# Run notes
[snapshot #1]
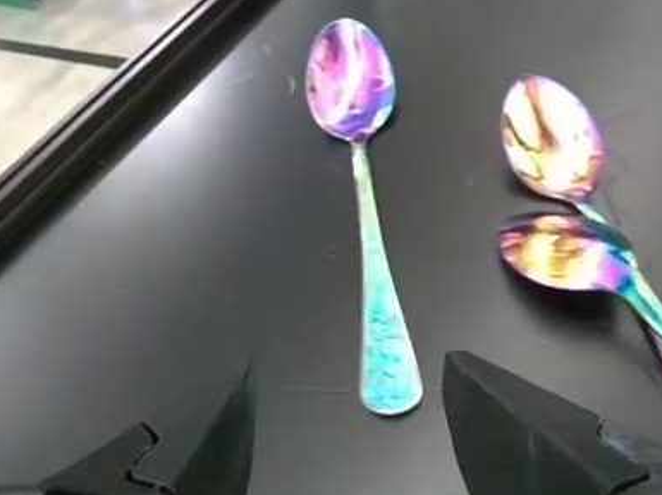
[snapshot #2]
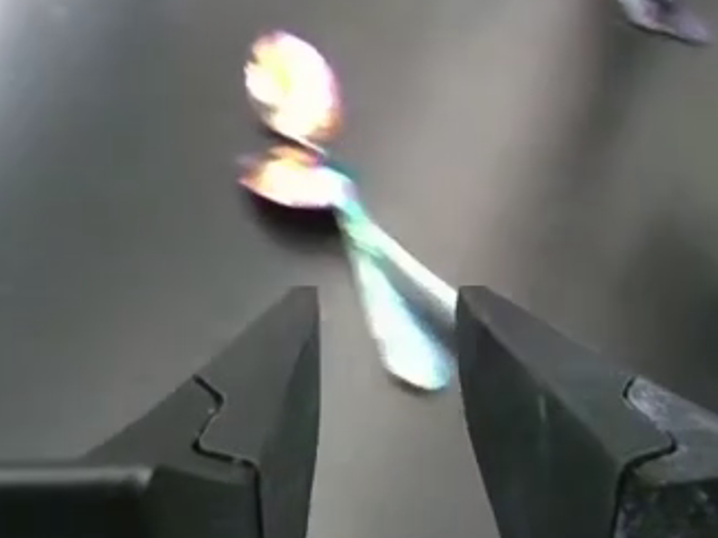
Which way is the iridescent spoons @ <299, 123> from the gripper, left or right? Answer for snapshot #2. left
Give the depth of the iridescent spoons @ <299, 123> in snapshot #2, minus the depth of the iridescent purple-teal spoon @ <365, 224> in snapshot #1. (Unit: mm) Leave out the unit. 68
